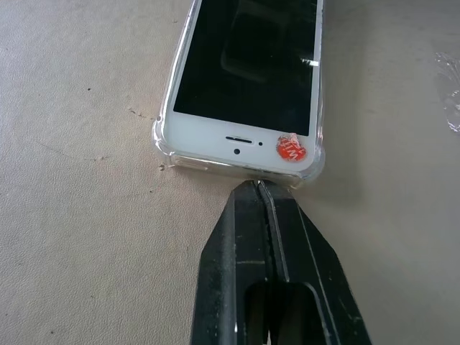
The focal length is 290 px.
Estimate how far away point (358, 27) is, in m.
0.14
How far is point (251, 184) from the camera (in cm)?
9.9
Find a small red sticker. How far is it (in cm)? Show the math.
Pixel: (291, 149)
Endpoints: (281, 136), (298, 161)
Size in pixels = sqrt((298 - 281)^2 + (161 - 136)^2) = 30 px
Actual size ≈ 1.1 cm
Depth = focal length * actual size / size in pixels = 290 * 1.1 / 30 = 10.6 cm
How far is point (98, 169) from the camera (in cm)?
10.0
